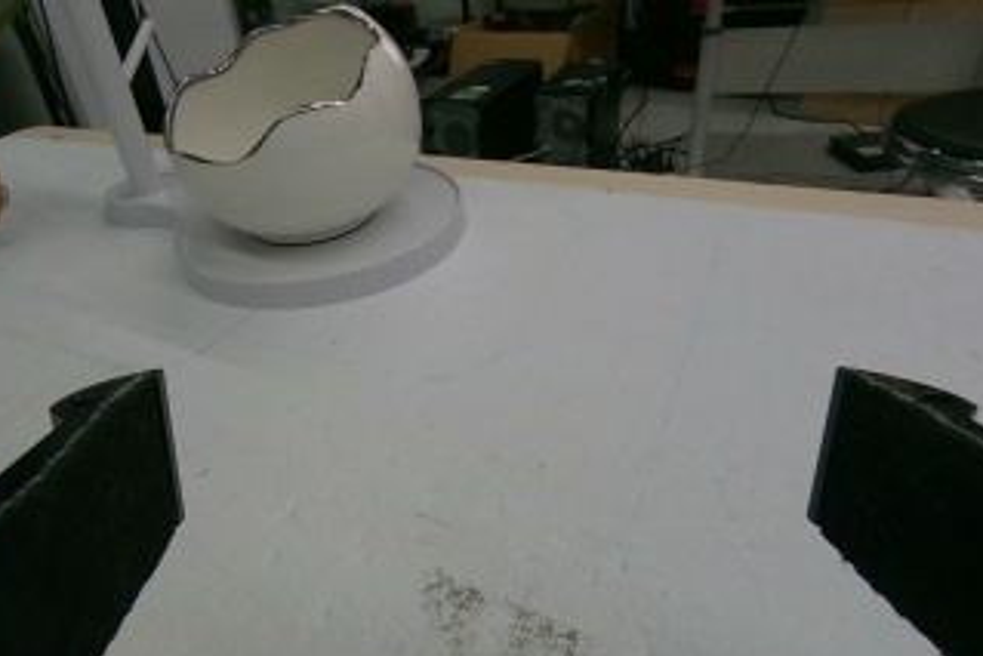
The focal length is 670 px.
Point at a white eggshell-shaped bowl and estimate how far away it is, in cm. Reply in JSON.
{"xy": [294, 130], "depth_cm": 29.5}
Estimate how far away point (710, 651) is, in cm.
17.3
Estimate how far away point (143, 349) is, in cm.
31.9
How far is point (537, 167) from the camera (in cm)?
47.2
